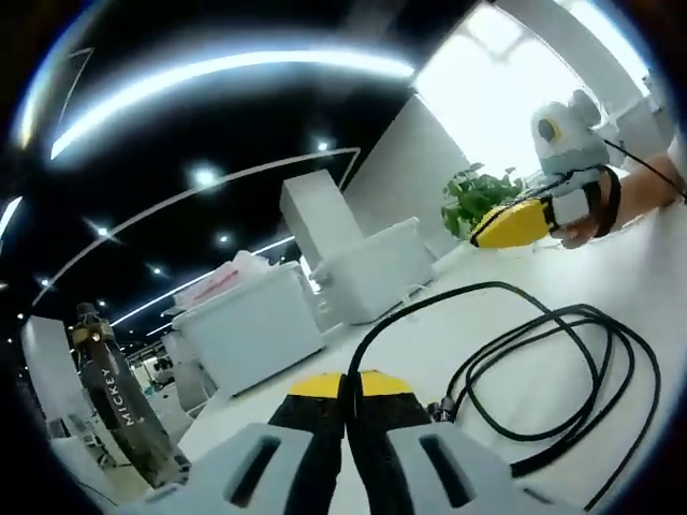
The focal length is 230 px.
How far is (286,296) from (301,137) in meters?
2.76

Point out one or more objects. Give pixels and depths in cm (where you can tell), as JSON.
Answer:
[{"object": "cable", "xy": [558, 370]}, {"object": "desk", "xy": [644, 279]}, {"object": "plant", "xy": [480, 204], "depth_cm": 75.3}]

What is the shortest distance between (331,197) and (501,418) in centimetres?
334.5

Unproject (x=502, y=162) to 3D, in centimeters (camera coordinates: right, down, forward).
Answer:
(164.8, -107.4, 189.0)

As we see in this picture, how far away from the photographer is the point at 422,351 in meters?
0.31

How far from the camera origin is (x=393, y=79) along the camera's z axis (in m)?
2.19

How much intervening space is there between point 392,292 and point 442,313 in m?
0.32

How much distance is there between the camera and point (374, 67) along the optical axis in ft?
5.45

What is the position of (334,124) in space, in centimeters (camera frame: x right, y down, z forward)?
(-23.6, -187.3, 271.2)

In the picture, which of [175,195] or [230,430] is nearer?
[230,430]

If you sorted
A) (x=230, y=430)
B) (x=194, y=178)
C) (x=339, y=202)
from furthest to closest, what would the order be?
(x=339, y=202)
(x=194, y=178)
(x=230, y=430)

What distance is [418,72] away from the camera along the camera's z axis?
207.9 cm

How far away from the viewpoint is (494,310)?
28.4cm

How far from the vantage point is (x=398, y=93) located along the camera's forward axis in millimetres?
2480

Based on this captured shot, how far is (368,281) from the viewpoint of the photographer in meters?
0.70

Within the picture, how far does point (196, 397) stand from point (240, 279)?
1525 millimetres

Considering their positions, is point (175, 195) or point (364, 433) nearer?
point (364, 433)

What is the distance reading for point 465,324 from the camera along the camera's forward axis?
0.31 m
